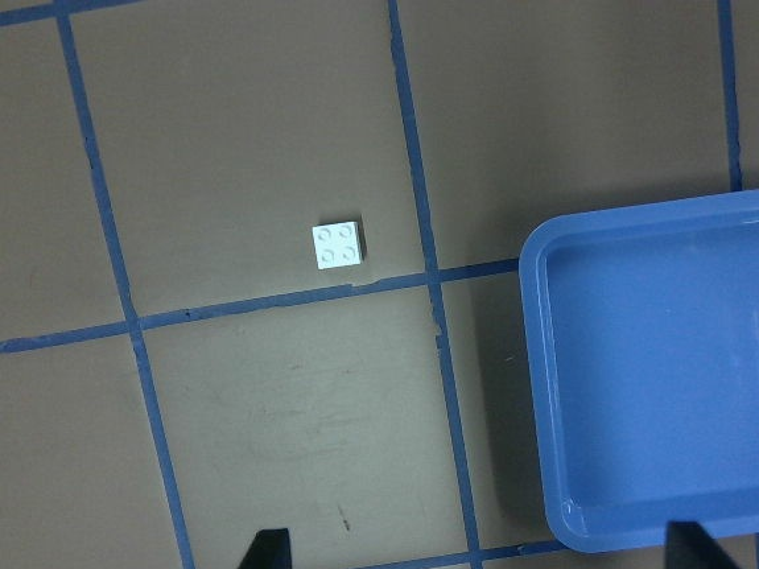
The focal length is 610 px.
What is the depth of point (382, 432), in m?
0.501
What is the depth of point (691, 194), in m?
0.471
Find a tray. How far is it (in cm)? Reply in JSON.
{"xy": [684, 320], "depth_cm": 48.4}
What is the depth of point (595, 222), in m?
0.443
